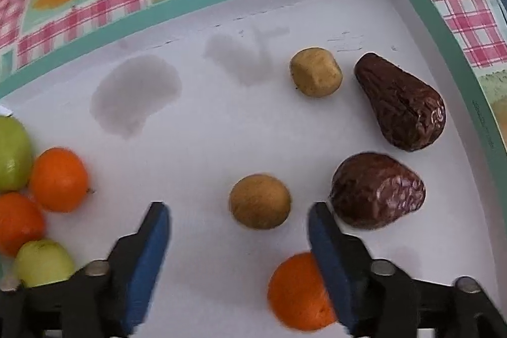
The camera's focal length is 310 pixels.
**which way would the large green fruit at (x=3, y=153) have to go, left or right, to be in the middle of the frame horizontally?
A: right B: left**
A

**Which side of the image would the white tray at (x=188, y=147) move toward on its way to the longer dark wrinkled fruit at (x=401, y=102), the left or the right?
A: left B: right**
B

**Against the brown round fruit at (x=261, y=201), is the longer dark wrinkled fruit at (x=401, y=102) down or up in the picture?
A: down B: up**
B

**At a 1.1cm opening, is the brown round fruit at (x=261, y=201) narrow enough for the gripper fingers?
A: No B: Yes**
A

